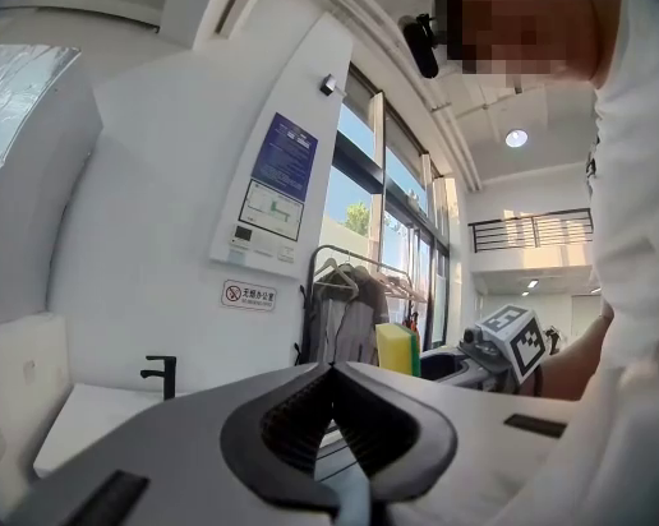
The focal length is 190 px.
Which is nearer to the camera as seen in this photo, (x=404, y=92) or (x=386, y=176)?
(x=386, y=176)

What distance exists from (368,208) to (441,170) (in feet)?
11.485

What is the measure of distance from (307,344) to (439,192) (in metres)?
4.502

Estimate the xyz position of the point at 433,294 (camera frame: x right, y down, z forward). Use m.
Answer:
(1.755, 0.526, 2.998)

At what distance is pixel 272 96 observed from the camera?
902 millimetres

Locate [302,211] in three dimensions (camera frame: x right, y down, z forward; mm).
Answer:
(-146, -276, 999)

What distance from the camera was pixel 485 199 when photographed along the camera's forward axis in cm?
421.6

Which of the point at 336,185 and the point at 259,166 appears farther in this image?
the point at 336,185

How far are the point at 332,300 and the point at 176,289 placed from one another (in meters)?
0.795

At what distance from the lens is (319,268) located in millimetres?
1118

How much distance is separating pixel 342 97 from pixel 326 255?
1.391 meters

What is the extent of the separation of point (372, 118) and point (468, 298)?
4.093 meters

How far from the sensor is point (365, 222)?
2.048 m

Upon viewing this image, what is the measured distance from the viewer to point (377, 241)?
1.964 meters

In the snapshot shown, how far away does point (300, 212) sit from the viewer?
0.992 m

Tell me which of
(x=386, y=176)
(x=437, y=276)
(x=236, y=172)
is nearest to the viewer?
(x=236, y=172)

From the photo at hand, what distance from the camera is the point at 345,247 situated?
70.32 inches

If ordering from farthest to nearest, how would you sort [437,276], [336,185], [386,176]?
[437,276], [386,176], [336,185]

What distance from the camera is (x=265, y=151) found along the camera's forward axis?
0.869 meters

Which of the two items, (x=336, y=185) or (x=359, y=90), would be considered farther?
(x=359, y=90)

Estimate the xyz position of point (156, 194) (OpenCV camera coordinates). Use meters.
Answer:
(-0.677, -0.271, 0.583)

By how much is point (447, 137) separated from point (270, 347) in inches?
195.18

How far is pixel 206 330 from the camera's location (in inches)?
27.06
